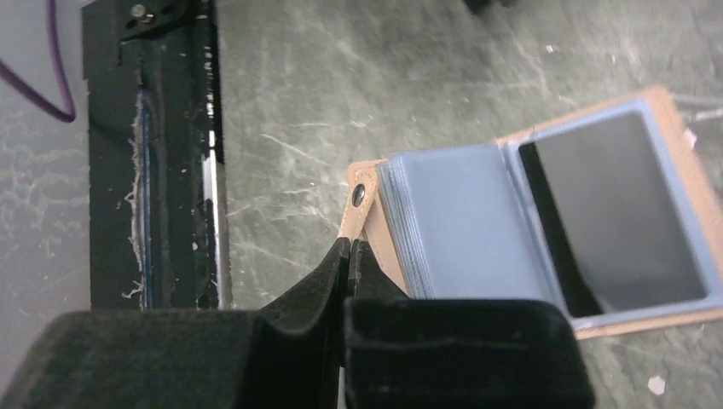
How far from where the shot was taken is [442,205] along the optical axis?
0.161 meters

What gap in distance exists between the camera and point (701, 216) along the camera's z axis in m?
0.163

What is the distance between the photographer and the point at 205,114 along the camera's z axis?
10.17 inches

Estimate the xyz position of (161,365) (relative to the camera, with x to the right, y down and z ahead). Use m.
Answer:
(-0.017, 0.013, 0.030)

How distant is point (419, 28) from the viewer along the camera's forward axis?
8.43 inches

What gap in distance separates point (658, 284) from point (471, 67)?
13.8cm

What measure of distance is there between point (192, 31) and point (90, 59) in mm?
101

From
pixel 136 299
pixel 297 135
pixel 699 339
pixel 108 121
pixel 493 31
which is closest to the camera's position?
pixel 699 339

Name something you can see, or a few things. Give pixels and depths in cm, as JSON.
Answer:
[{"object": "card holder", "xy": [478, 230], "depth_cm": 16.4}, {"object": "black card", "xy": [614, 221], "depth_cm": 16.9}]

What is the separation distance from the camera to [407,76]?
21.4cm

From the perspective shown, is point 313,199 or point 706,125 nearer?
point 706,125

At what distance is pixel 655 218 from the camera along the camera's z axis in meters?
0.167

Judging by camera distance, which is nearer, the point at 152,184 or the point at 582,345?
the point at 582,345

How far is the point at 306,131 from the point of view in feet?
0.762

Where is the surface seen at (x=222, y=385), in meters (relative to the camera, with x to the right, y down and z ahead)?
(-0.012, 0.015, 0.029)

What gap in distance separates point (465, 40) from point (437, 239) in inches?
4.70

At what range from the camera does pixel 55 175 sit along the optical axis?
0.299 metres

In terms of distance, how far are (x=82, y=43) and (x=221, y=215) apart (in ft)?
0.670
